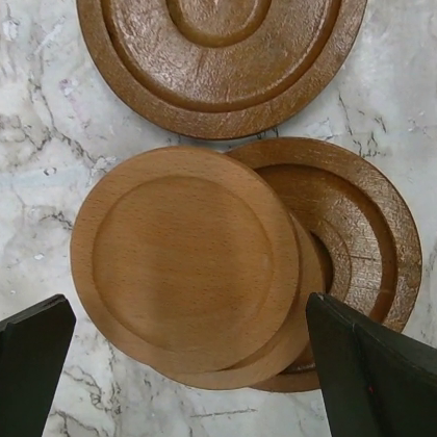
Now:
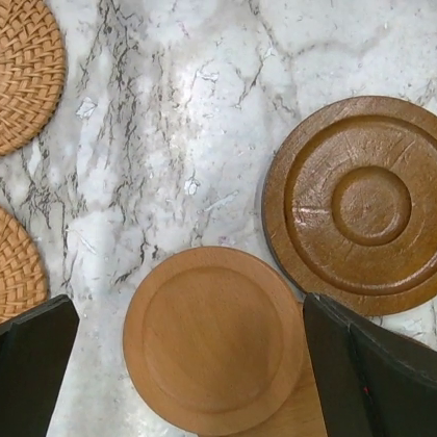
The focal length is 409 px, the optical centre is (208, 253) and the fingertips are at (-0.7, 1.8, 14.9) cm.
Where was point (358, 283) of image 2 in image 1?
[221, 98]
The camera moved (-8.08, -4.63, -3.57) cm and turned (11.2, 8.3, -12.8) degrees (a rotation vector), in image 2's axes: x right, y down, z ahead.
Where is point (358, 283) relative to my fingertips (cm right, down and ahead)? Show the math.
In image 1: (221, 98)
Lens distortion: small
Without the rotation = (221, 98) rotated by (-11.2, -8.3, 12.8) degrees = (186, 183)
Disparity in x = 186 - 358 = -172 px
Pixels from centre = 186 - 208 = -22 px
Depth = (focal length · move right - pixels from centre · move ahead) / disparity = (409 · (-8.08) - (-22) · (-3.57)) / (-172) = (-3304.72 - 78.54) / (-172) = -3383.26 / (-172) = 19.7 cm
Right of the camera = (x - centre x) · depth / focal length = (358 - 208) · 19.7 / 409 = 7.2 cm
Down from the camera = (y - centre y) · depth / focal length = (283 - 253) · 19.7 / 409 = 1.4 cm
Offset = (right, down, depth) - fingertips = (7.2, 1.4, 19.7) - (-0.7, 1.8, 14.9) = (7.9, -0.4, 4.8) cm
Would the fingertips close on that exact spot? no
